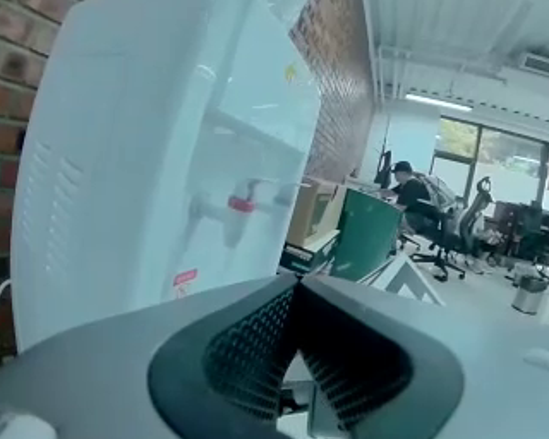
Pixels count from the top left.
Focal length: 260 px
Query: The green panel at pixel 362,232 — depth, in meters?
Result: about 1.46 m
Query: Depth reading at the spot at 429,138, in meters?
Result: about 3.60 m
Query: What's the depth of the spot at 282,88 in this frame, in meters?
Result: about 0.24 m
Query: Do you think the spot at 278,206 or the spot at 206,103 is closer to the camera?
Result: the spot at 206,103
Query: whether the spot at 500,47 is farther from the viewer than the spot at 529,187
True or false?
Result: false
Query: Estimate how far from the lens the spot at 392,119 is. Report lengths in meters.
Result: about 3.76 m
